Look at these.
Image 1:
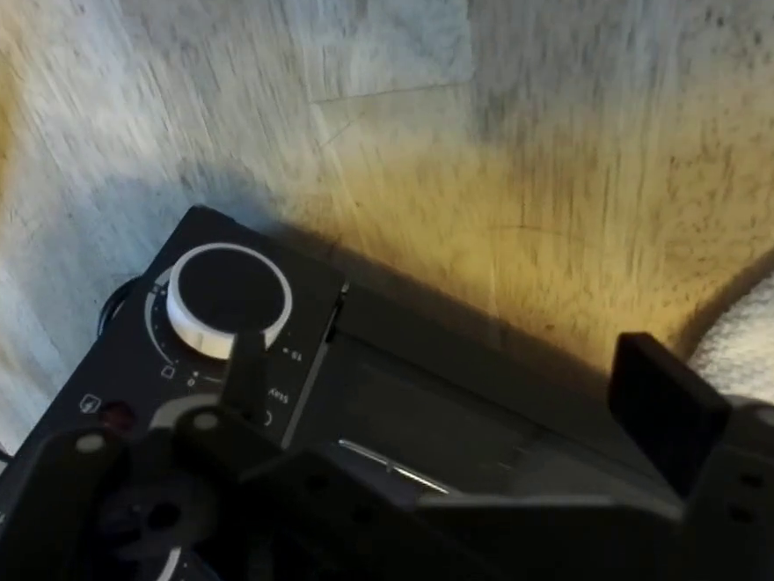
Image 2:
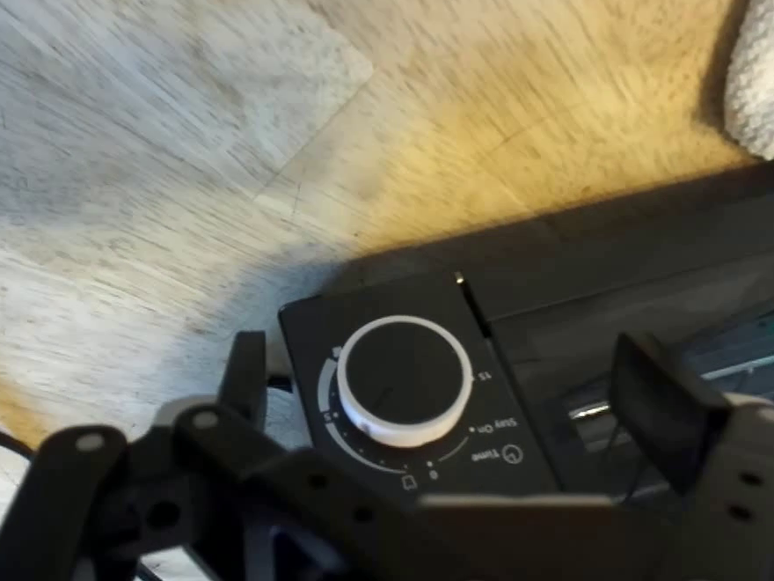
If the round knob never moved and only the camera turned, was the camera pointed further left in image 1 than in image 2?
no

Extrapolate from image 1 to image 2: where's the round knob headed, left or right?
right

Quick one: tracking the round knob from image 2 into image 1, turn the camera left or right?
left

